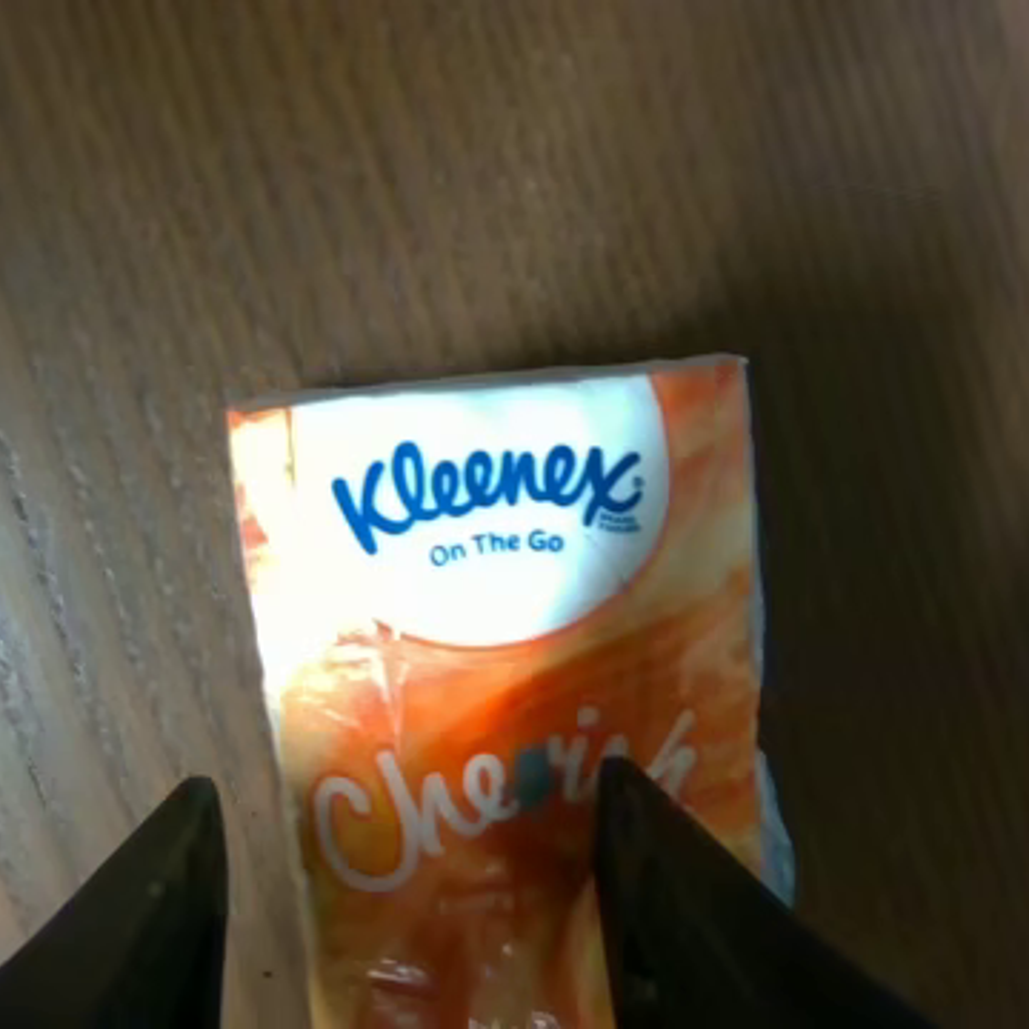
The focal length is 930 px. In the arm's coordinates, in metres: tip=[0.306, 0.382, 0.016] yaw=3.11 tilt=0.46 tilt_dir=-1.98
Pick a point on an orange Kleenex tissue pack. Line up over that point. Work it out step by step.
Orange Kleenex tissue pack: at (498, 524)
Spot straight below the gripper: (384, 851)
Offset right in the image ≈ 0.009 m
Offset up in the image ≈ 0.033 m
Image right, in the arm's axes = (cos(yaw), sin(yaw)) = (cos(3.11), sin(3.11)) = (-1.000, 0.032)
Image up, in the arm's axes = (-sin(yaw), cos(yaw)) = (-0.032, -1.000)
Move = offset right × image right + offset up × image up = 0.009 × (-1.000, 0.032) + 0.033 × (-0.032, -1.000) = (-0.010, -0.033) m
Goal = tip + move = (0.306, 0.382) + (-0.010, -0.033) = (0.296, 0.349) m
Distance to move = √((-0.010)² + (-0.033)²) = 0.034 m
Lined up to begin with (within 0.02 m)? 0.034 ≥ 0.02, so no
